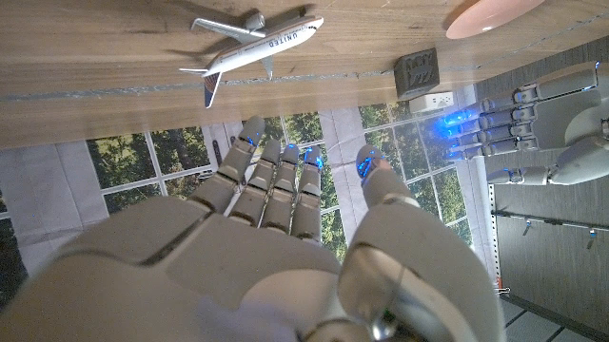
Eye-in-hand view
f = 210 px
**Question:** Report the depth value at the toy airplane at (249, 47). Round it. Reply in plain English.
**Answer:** 20 cm from the camera.

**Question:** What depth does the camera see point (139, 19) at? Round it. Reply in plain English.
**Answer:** 16 cm or so.

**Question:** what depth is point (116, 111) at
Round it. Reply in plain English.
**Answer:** Around 33 cm.

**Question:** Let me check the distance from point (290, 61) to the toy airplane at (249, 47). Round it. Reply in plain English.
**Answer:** Best guess: 10 cm.

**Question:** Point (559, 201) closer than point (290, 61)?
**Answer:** Nope

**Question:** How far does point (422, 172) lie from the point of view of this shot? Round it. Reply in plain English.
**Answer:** I'd say 78 cm.

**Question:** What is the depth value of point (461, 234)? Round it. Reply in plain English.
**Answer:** I'd estimate 84 cm.

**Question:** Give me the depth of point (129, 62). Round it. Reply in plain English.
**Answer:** Estimated at 22 cm.

